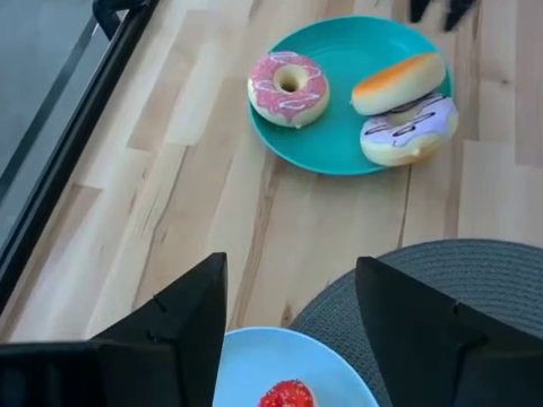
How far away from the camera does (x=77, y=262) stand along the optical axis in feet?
1.183

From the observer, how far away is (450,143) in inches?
13.76

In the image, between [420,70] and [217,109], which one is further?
[217,109]

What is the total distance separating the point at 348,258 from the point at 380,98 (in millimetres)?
145

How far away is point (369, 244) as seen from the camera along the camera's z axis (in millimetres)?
322

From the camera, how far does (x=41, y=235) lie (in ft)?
1.245

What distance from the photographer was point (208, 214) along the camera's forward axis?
0.360m

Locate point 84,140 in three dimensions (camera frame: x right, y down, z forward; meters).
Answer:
(-0.218, -0.073, 0.419)

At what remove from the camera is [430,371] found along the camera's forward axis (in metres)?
0.070

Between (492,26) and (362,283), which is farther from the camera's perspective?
(492,26)

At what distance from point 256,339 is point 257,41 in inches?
13.47

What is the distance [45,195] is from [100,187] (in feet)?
0.184

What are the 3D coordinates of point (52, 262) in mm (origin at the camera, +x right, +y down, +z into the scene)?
(-223, 60, 365)

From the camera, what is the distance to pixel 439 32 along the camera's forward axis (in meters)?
0.406

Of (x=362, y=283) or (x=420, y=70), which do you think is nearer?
(x=362, y=283)

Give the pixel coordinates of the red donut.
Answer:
(286, 397)

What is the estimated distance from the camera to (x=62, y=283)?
0.354 metres

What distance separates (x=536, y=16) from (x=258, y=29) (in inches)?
11.98
